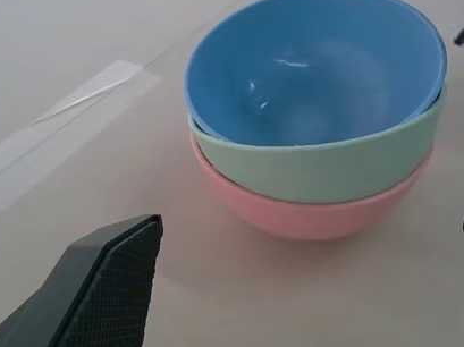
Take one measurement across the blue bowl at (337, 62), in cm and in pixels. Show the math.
Actual size ≈ 12.9 cm
Opposite edges: (185, 80), (444, 51)
Apparent size = √((444 - 185)² + (80 - 51)²) = 261 px
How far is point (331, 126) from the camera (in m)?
0.272
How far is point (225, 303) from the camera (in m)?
0.228
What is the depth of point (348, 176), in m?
0.186
